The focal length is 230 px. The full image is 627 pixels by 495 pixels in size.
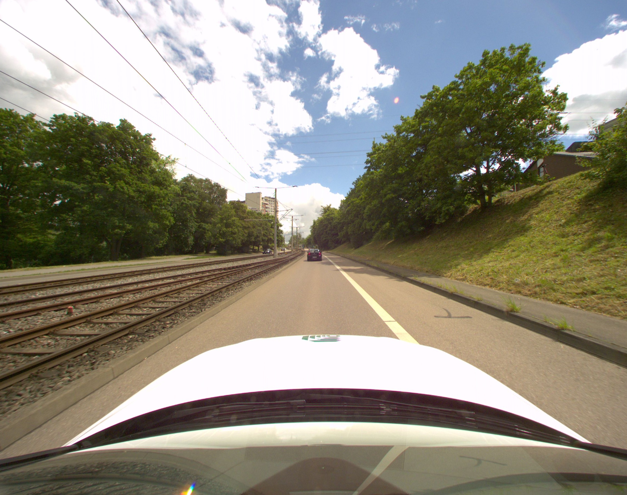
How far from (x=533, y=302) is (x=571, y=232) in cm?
541

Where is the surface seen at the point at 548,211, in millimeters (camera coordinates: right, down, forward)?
(10877, -1599, 11048)

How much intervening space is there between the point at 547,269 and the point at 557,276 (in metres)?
0.70

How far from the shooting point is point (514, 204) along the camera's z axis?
14875 mm

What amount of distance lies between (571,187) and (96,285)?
75.2 feet

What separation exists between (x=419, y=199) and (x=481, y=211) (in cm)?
494

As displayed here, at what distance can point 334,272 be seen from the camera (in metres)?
14.0

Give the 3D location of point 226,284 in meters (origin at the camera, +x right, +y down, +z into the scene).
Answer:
(-4.05, 1.66, 10.39)

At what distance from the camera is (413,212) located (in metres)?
21.1

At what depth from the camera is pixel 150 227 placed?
28782 millimetres

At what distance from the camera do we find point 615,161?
29.2ft

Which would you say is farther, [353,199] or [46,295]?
[353,199]

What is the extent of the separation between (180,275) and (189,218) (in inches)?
1405

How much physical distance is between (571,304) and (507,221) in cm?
1006

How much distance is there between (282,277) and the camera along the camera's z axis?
485 inches

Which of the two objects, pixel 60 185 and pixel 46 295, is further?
pixel 60 185

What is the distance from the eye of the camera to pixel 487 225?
1472 cm

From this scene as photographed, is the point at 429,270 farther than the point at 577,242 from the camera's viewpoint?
Yes

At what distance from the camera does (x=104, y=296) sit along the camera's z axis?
7.12 metres

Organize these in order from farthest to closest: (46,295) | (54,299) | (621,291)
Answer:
(46,295)
(54,299)
(621,291)

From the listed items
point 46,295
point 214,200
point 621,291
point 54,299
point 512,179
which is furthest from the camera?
point 214,200

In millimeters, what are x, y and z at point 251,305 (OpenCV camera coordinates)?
(-1766, 1568, 6288)

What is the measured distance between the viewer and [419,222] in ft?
85.0
